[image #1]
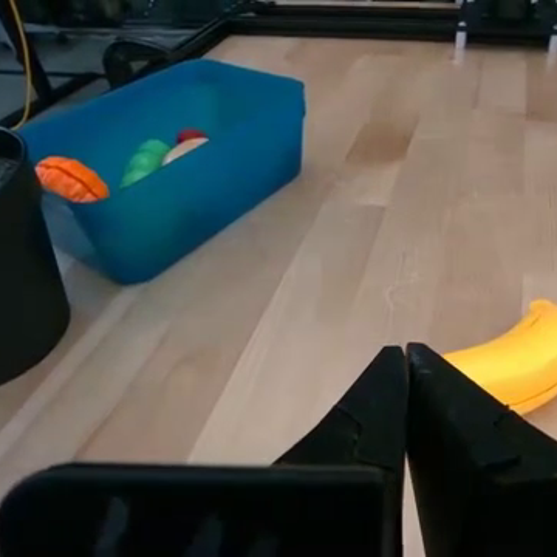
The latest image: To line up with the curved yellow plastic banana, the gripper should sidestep right.
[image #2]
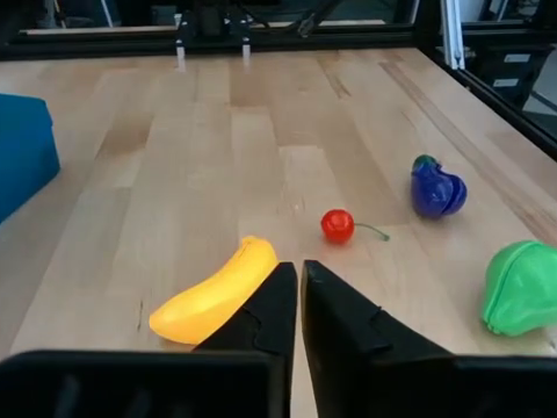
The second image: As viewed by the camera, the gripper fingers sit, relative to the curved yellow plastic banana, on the right.
